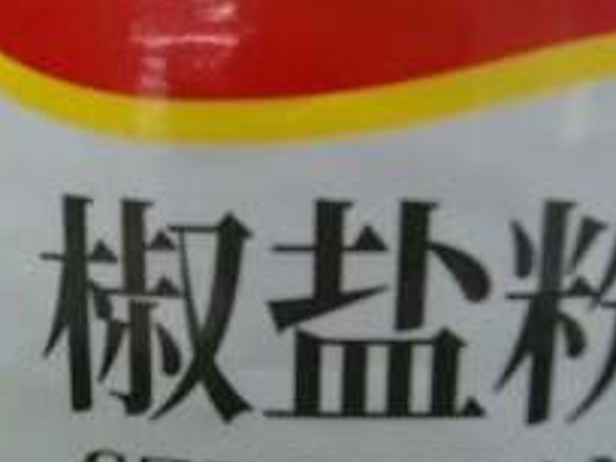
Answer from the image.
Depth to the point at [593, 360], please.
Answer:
57 mm
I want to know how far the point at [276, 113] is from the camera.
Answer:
50 mm
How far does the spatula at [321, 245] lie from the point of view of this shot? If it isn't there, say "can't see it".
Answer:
can't see it
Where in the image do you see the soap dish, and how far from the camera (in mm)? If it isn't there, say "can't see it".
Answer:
can't see it
